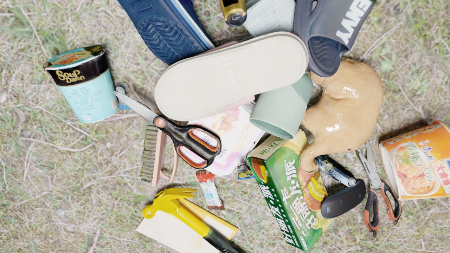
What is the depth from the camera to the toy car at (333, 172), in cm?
68.6
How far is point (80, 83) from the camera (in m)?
0.55
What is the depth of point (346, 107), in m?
0.56
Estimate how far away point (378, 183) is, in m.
0.69
